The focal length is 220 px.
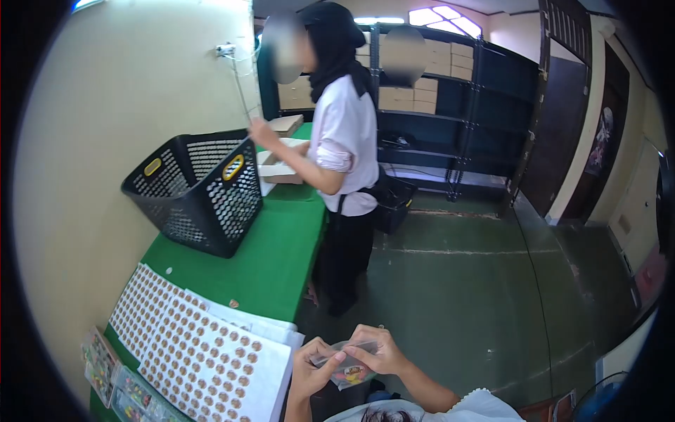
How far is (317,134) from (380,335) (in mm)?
518

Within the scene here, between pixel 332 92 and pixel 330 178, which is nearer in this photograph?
pixel 332 92

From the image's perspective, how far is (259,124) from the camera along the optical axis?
59.9cm

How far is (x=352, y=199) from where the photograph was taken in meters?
0.775

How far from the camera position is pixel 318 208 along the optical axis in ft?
2.919

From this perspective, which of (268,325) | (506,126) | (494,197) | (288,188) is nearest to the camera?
(268,325)

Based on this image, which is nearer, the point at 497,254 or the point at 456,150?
the point at 497,254

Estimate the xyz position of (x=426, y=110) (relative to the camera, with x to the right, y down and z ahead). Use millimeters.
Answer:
(727, -823, 1658)

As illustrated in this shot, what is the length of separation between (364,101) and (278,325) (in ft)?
2.244

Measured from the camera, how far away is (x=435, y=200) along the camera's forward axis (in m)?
2.038

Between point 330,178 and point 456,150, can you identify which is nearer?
point 330,178

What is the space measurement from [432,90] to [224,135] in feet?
5.306

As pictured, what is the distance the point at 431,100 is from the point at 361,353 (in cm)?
188.3

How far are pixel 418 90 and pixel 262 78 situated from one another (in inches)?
52.21

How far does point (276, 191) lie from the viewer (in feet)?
3.278

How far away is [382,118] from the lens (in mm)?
1866

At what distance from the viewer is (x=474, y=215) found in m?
1.974

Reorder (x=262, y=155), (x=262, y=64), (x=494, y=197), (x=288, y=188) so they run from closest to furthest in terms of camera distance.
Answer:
(x=288, y=188) < (x=262, y=155) < (x=262, y=64) < (x=494, y=197)

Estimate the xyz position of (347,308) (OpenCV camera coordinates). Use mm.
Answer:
(26, 672, 1287)

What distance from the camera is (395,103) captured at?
1.692m

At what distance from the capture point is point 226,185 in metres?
0.584

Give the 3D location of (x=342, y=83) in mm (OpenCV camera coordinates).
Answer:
(0, -340, 539)

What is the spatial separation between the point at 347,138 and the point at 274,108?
1.538m
